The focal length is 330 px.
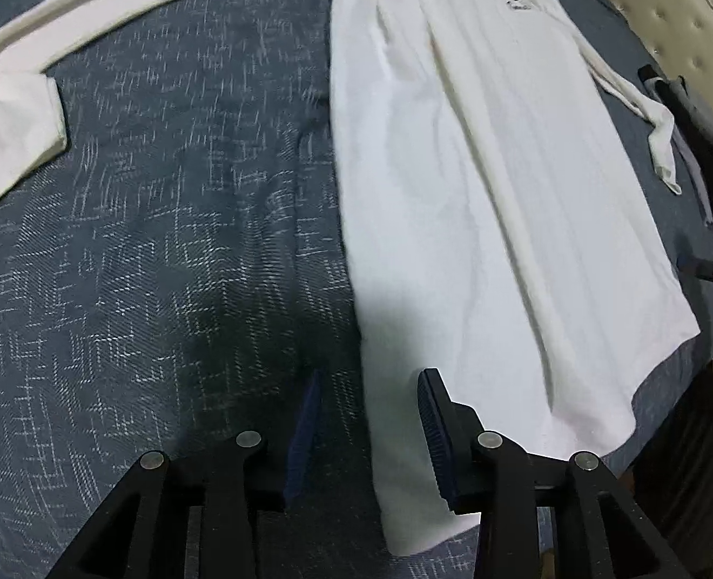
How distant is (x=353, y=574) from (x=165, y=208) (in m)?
0.18

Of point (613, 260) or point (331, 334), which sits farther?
point (613, 260)

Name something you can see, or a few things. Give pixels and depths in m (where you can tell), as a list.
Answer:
- dark blue-grey woven sheet [150,254]: 0.117 m
- cream tufted headboard [707,27]
- white long-sleeved cotton shirt [475,162]: 0.174 m

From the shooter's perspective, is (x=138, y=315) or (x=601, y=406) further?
(x=601, y=406)

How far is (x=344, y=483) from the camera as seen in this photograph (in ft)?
0.39

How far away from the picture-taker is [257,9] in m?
0.16

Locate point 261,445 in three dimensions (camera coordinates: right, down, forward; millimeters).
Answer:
(-24, 39, 76)

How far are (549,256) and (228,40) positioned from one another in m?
0.23

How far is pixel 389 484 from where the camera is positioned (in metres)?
0.12

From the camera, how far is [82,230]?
0.11 meters

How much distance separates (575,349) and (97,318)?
0.24 meters

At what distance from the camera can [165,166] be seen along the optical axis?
0.12 metres

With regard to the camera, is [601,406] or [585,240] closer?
[601,406]

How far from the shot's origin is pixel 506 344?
0.489ft

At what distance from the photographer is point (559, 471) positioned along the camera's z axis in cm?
6.7

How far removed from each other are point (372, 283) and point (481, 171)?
0.10 metres

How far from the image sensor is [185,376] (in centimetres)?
11.1

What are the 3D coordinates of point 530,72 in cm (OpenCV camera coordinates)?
(15.4, -19.5, 22.3)
